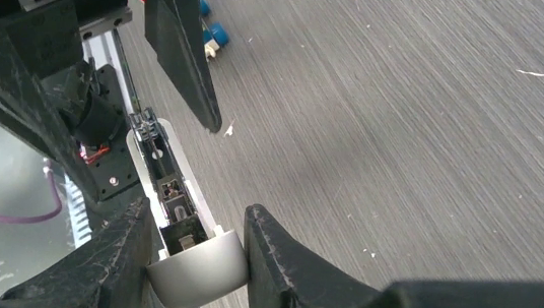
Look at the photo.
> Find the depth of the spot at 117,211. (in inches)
20.1 inches
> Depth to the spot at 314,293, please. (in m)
0.074 metres
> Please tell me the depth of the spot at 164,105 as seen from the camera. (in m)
0.552 metres
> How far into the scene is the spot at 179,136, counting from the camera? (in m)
0.526 metres
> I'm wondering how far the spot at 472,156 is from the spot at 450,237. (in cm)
7.5 centimetres
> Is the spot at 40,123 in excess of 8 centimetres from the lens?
yes
